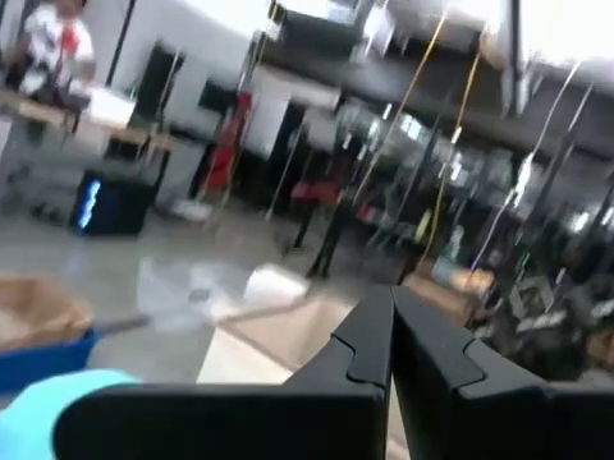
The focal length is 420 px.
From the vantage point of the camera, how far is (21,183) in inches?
123.82

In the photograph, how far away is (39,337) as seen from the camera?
162.6 cm

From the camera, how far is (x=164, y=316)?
95.41 inches

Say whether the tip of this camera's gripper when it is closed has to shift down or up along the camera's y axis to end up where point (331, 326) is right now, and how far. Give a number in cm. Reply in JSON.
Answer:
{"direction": "down", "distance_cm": 14.1}

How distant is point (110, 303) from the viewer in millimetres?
2424

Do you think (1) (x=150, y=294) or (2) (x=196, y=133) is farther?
(2) (x=196, y=133)

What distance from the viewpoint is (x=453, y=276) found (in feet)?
6.529

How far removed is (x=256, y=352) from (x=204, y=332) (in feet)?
6.864

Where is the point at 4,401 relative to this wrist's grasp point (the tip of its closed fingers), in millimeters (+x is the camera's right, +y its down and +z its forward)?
(-1089, 592, 1469)

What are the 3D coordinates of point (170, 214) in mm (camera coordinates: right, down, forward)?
(-1378, -162, 4405)

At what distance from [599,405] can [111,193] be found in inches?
137.50

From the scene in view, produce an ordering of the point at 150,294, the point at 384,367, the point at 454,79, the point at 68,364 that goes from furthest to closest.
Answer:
the point at 454,79
the point at 150,294
the point at 68,364
the point at 384,367

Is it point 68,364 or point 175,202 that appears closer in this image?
point 68,364

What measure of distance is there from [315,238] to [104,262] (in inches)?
90.81

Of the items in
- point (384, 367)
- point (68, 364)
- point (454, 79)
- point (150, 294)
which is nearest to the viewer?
point (384, 367)

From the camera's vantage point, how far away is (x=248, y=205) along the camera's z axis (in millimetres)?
5022

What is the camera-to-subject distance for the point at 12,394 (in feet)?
5.255

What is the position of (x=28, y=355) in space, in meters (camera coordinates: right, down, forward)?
(-0.992, 0.453, 1.585)

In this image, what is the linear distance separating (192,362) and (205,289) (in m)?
0.560

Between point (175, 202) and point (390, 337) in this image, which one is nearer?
point (390, 337)

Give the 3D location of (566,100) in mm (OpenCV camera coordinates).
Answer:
(2388, -1202, 3577)

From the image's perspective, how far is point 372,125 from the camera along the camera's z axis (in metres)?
4.363

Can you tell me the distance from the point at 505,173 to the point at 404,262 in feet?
4.407

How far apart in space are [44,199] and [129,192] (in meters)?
0.647

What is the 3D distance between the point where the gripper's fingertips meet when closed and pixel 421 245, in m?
4.258

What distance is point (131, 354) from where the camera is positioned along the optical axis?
2030 mm

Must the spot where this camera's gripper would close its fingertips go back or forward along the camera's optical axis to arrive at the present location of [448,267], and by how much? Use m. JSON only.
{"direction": "forward", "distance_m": 1.960}
